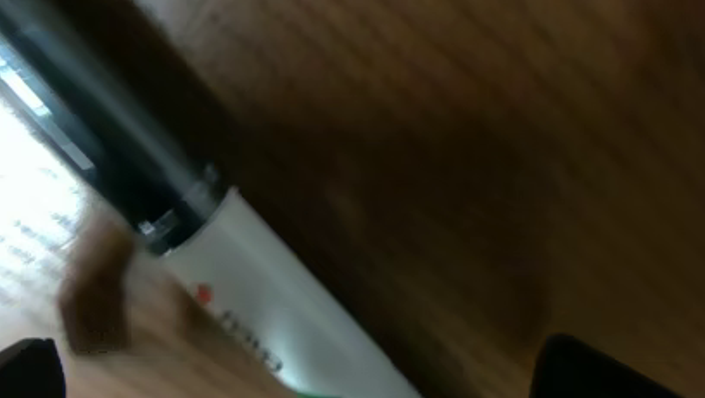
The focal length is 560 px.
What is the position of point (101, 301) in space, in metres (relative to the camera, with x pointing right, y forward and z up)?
(-0.044, 0.094, -0.018)

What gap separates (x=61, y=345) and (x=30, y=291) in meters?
0.01

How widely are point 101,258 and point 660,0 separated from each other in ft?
0.30

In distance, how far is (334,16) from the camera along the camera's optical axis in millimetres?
75

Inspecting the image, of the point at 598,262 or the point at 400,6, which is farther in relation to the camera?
the point at 598,262

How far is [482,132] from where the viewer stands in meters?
0.09

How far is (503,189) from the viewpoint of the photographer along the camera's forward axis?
0.293ft

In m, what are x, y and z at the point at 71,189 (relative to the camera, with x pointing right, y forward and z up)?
(-0.044, 0.084, 0.001)

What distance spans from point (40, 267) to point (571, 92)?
0.290 ft

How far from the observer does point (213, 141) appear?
0.08 m

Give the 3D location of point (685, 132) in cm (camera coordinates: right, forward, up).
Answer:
(4.8, 8.7, 1.0)

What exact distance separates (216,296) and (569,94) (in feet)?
0.19

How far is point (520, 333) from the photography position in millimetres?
103

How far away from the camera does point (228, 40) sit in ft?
0.25

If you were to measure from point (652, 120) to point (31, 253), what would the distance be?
9.9 centimetres

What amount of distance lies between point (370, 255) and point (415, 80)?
0.098 ft

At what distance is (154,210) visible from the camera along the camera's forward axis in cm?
7.2

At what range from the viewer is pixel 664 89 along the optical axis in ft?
0.27

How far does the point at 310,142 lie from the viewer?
3.28 inches

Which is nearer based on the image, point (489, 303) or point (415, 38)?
point (415, 38)
